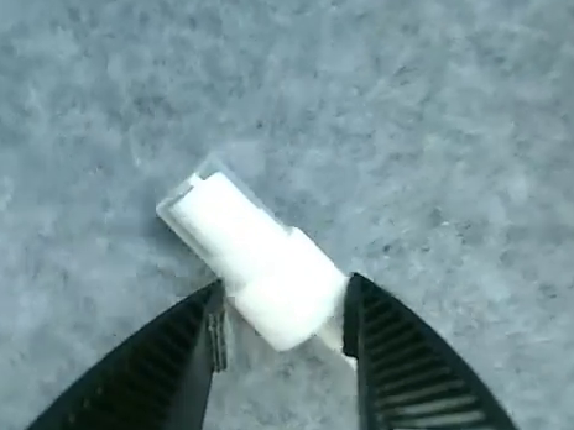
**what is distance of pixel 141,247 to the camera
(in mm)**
roughly 129 mm

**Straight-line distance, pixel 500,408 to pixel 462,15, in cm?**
roughly 7.6 cm

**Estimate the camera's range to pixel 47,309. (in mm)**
roughly 133 mm

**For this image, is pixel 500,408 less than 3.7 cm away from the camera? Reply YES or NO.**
NO

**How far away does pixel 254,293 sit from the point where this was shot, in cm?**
roughly 12.1 cm

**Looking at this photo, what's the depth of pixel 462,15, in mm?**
roughly 116 mm

